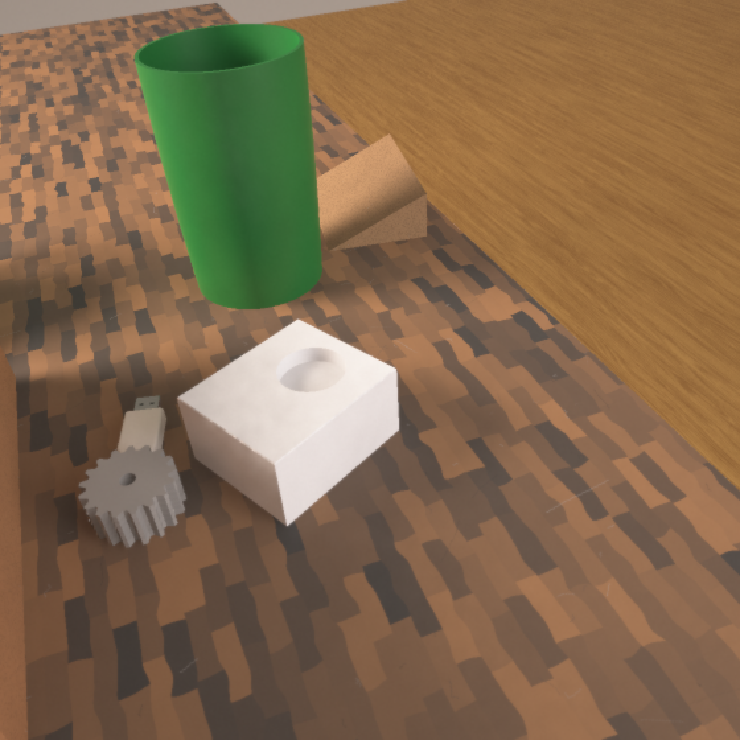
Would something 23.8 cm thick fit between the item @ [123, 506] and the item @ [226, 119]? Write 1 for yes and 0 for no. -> 0
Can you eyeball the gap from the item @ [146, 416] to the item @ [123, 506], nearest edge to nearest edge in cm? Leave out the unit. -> 0.6
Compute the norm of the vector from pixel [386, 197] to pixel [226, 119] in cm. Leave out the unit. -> 15.9
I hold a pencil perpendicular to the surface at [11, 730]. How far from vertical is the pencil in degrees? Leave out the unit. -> 90
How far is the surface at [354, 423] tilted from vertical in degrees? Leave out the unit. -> 0
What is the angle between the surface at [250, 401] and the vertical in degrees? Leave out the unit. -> 90
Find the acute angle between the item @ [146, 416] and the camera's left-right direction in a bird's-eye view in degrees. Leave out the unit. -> 84
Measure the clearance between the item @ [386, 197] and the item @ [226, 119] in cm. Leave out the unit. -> 1.0
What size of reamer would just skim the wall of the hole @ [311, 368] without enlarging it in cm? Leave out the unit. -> 3.2
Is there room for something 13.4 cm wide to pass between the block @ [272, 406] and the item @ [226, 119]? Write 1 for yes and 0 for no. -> 0
